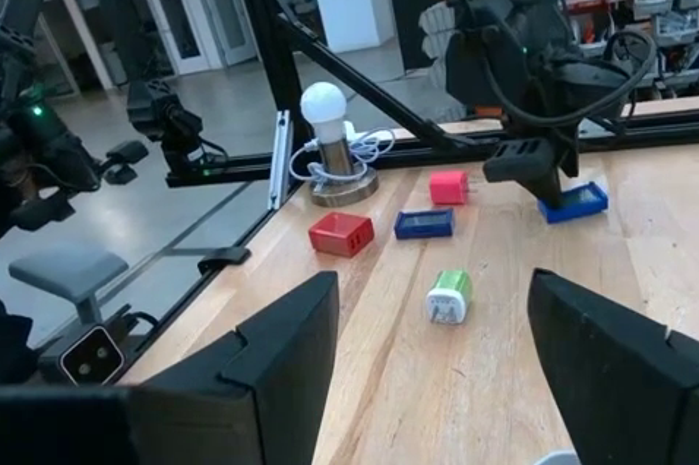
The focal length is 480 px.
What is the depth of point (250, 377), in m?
0.060
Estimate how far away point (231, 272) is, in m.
0.522
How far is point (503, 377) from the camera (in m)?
0.321
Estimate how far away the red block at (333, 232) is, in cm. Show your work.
Real size ≈ 6.7 cm
Opposite edges: (311, 228), (371, 240)
Size in the image = √((371 - 311)² + (240 - 228)²) = 61 px
Distance from the camera = focal length · real size / size in the image = 480 · 6.7 / 61 = 52.7 cm
